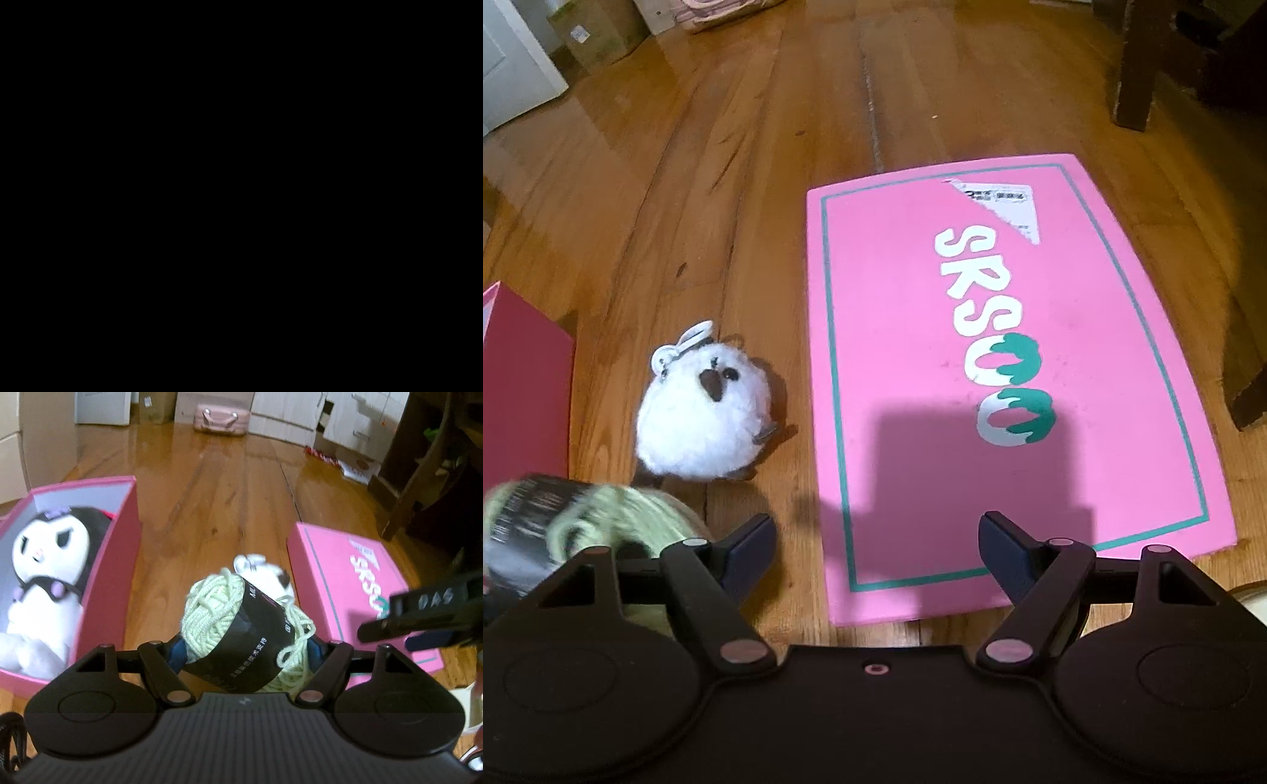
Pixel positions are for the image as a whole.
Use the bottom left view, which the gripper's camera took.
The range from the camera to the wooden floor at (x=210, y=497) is 45 cm.
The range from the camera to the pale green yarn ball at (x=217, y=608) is 13 cm.
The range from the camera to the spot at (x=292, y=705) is 6 cm.
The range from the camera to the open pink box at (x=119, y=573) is 22 cm.
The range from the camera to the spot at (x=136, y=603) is 25 cm.
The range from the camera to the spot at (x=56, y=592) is 15 cm.
